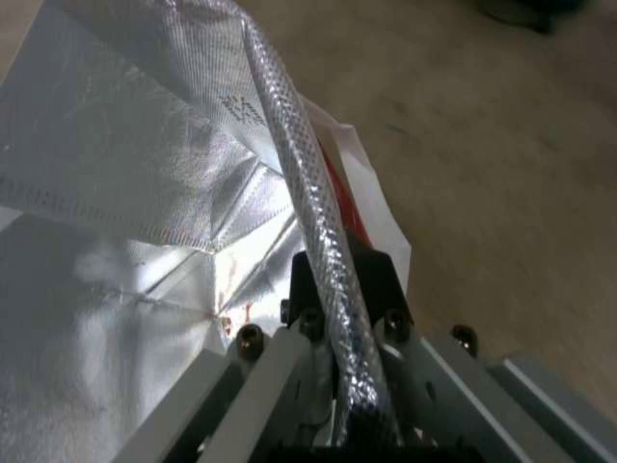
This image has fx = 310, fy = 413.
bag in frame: Y
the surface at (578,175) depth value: 51.9cm
